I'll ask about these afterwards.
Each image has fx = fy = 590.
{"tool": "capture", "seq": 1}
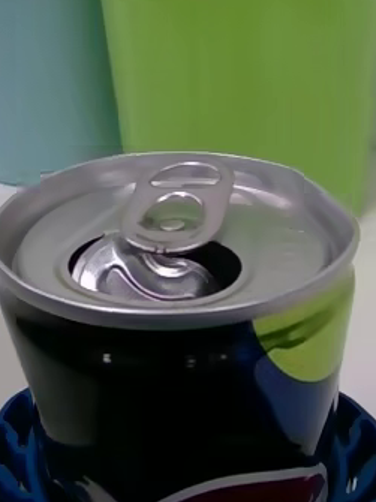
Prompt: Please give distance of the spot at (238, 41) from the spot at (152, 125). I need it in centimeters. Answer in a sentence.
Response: The straight-line distance between the spot at (238, 41) and the spot at (152, 125) is 6.8 cm.

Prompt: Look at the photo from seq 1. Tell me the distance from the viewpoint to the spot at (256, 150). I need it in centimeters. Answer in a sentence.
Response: From where the picture was taken, the spot at (256, 150) is about 29.4 cm away.

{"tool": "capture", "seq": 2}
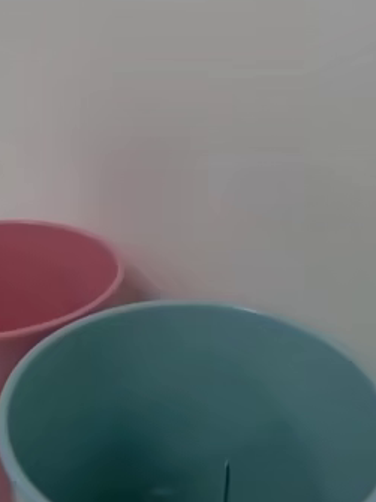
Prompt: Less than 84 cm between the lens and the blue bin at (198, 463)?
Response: Yes

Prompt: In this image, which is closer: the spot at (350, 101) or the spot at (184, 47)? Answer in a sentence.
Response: Of the spot at (350, 101) and the spot at (184, 47), the shallower in depth is the spot at (350, 101).

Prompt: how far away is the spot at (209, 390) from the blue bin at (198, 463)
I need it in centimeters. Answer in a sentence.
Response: The Euclidean distance from the blue bin at (198, 463) to the spot at (209, 390) measures 4.8 cm.

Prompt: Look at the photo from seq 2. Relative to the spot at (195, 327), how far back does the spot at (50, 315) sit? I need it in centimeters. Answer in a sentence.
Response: The front-to-back separation from the spot at (195, 327) back to the spot at (50, 315) is 11.4 cm.

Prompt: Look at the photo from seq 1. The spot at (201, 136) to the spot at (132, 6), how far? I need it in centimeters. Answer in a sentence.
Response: The spot at (201, 136) and the spot at (132, 6) sit about 7.1 cm from each other.

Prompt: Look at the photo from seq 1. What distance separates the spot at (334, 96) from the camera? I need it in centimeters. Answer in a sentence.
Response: The camera sees the spot at (334, 96) at a depth of 28.8 cm.

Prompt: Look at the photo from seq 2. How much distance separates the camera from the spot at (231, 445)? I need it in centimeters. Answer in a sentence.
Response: Seen from the camera, the spot at (231, 445) lies at a depth of 34.7 cm.

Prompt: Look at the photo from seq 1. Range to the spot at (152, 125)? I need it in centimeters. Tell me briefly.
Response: The spot at (152, 125) sits 30.7 cm from the camera.

